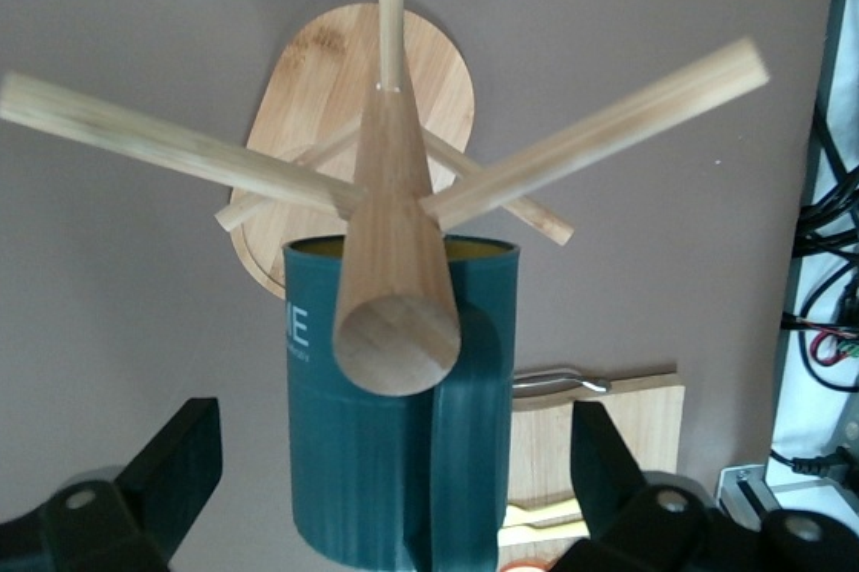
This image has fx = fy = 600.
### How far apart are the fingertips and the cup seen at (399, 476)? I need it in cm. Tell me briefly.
Estimated at 1.1 cm.

